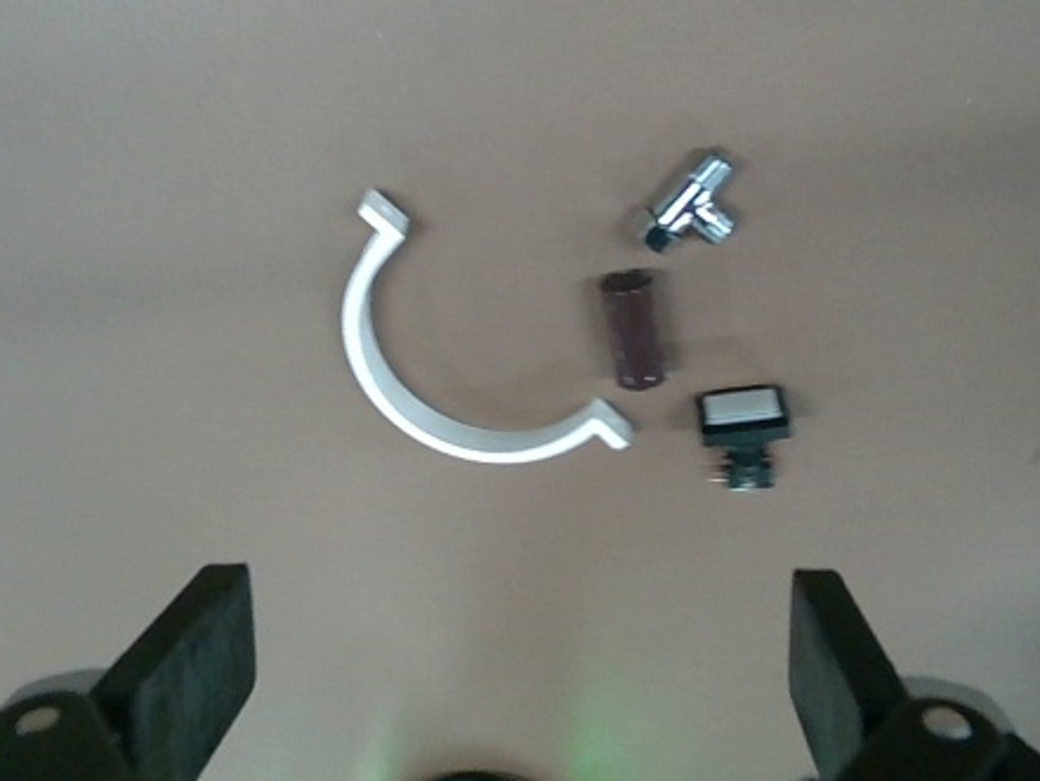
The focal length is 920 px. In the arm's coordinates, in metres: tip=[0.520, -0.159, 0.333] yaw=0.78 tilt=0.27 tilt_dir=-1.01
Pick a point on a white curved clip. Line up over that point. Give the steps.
White curved clip: at (404, 411)
Where the gripper would land: (596, 168)
Offset right in the picture ≈ -0.112 m
Offset up in the picture ≈ -0.141 m
Picture right, in the arm's axes = (cos(yaw), sin(yaw)) = (cos(0.78), sin(0.78)) = (0.711, 0.703)
Picture up, in the arm's axes = (-sin(yaw), cos(yaw)) = (-0.703, 0.711)
Move = offset right × picture right + offset up × picture up = -0.112 × (0.711, 0.703) + (-0.141) × (-0.703, 0.711) = (0.019, -0.179) m
Target = tip + move = (0.520, -0.159) + (0.019, -0.179) = (0.539, -0.338) m
Length of the move = √(0.019² + (-0.179)²) = 0.180 m
Lined up to begin with (within 0.02 m)? 0.180 ≥ 0.02, so no
